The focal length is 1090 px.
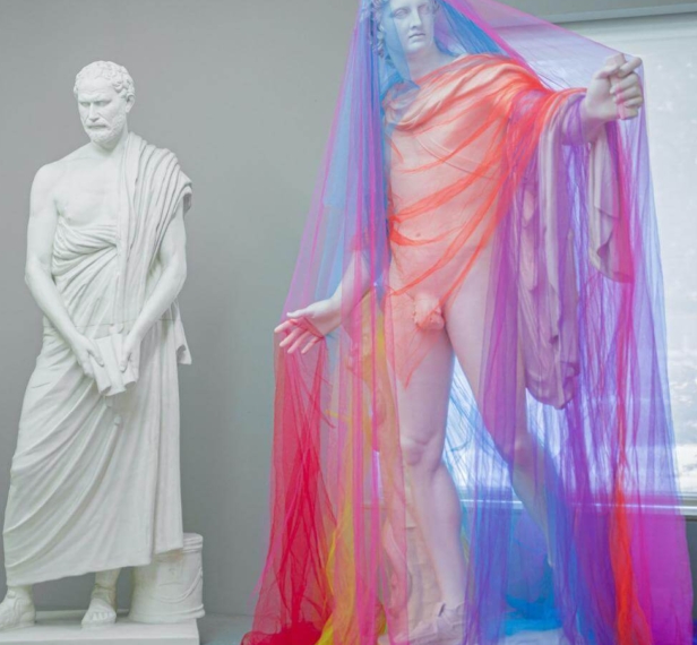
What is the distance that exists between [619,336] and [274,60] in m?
2.18

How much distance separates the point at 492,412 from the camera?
2915 mm

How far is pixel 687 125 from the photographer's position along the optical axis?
167 inches

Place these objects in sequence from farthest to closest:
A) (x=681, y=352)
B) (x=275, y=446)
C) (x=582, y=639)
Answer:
(x=681, y=352)
(x=275, y=446)
(x=582, y=639)

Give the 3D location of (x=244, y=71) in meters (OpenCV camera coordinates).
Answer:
(-0.43, -1.04, 4.52)

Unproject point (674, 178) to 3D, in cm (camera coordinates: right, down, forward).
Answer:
(128, -57, 423)

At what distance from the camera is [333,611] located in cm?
314

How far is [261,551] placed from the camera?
441 cm

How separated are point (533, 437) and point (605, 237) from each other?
0.58 metres

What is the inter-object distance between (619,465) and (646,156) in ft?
2.81

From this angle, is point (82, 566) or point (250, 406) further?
point (250, 406)

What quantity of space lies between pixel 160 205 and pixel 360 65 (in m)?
0.88

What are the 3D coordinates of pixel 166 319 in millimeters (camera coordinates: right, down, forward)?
(-623, -10, 3739)

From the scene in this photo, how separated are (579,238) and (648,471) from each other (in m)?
0.67

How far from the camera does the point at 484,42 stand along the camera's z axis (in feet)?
10.7

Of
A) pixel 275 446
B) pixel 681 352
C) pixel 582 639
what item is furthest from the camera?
pixel 681 352

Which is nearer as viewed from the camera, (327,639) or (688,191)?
(327,639)

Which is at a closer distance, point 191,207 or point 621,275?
point 621,275

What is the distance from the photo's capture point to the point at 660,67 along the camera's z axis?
14.1 feet

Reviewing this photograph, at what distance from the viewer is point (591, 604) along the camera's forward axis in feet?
9.39

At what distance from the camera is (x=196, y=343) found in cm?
451

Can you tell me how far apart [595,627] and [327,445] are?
967mm

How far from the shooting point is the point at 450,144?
10.3ft
